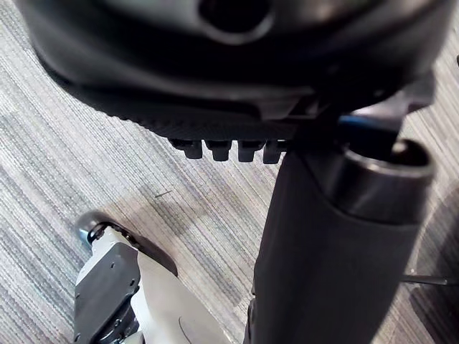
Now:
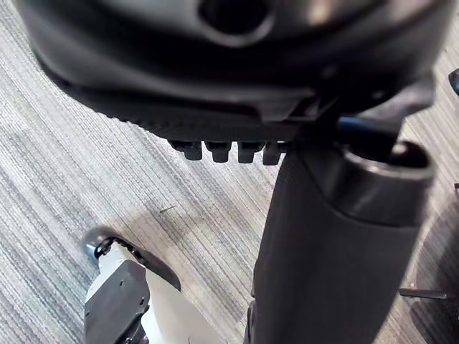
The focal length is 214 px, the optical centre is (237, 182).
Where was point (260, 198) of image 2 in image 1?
[259, 183]
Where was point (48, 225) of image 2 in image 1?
[40, 210]
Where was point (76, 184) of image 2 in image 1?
[67, 168]
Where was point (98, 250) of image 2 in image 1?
[91, 235]
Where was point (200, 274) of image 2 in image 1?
[197, 260]
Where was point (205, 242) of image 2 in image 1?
[202, 228]
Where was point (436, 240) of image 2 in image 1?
[438, 226]
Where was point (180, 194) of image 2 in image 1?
[176, 179]
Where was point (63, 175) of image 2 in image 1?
[54, 159]
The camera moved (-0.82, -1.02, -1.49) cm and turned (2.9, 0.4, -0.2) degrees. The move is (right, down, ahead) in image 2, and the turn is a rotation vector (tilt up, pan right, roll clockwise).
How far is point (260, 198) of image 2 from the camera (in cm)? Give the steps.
Same point in image 1: (259, 183)
Lens distortion: small
With the camera's turn undone = (259, 183) rotated by (-2.9, -0.4, 0.2) degrees = (258, 194)
Parallax in y = 194 - 198 = -4 px, too small to triangulate
Depth by eye ≈ 52.3 cm
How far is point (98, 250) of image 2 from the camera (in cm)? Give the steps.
Same point in image 1: (91, 235)
Lens distortion: small
With the camera's turn undone = (91, 235) rotated by (-2.9, -0.4, 0.2) degrees = (87, 246)
Parallax in x = 87 - 98 = -11 px
Pixels from centre = 87 - 237 = -150 px
Depth = (focal length · move right - pixels from centre · move ahead) / parallax = (214 · (-0.82) - (-150) · (-1.49)) / (-11) = (-175.48 - 223.5) / (-11) = -398.98 / (-11) = 36.3 cm
